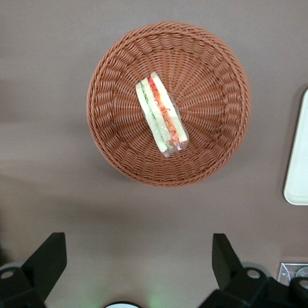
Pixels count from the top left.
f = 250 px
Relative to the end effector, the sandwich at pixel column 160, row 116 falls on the right.
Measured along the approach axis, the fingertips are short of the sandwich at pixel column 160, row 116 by 26 cm.
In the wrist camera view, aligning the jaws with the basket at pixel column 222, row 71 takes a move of 13 cm right and 16 cm up.
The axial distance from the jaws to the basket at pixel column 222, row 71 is 31 cm.
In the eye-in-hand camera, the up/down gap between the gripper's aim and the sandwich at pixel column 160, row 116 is 8 cm up.
